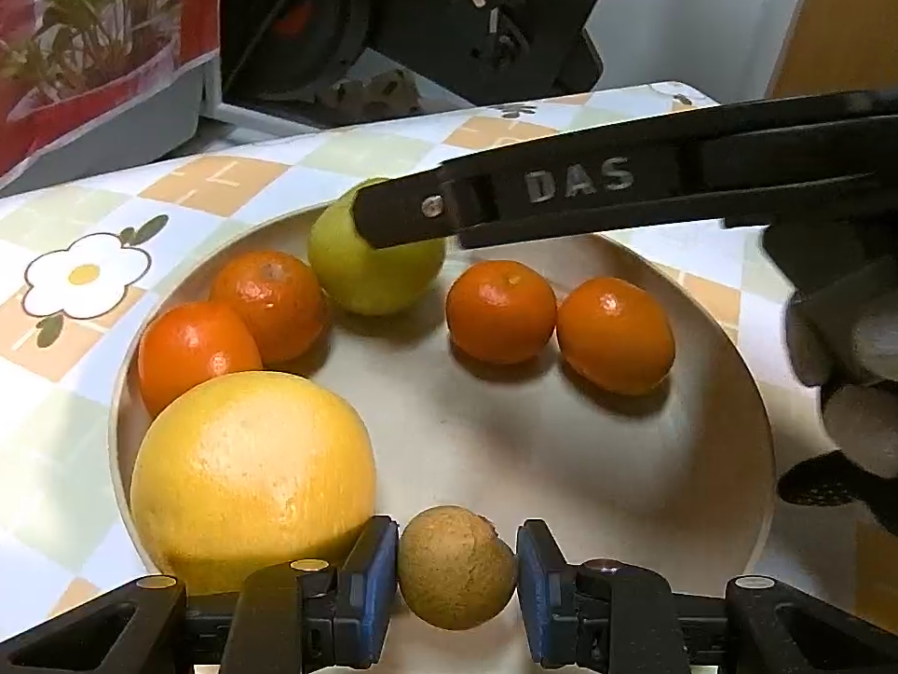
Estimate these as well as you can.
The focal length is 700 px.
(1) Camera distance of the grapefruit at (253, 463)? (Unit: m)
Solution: approximately 0.142m
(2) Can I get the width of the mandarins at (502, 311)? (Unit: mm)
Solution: approximately 37mm
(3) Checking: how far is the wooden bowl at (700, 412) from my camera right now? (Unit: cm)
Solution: approximately 22.6cm
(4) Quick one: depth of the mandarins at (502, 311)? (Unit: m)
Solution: approximately 0.226m
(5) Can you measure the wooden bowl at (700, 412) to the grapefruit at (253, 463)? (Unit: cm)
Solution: approximately 15.2cm
